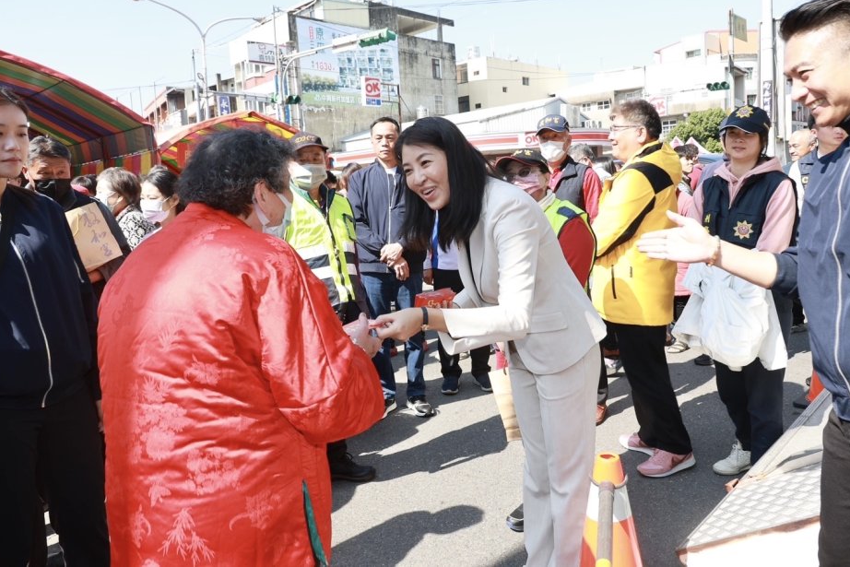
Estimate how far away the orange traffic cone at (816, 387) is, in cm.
419.9
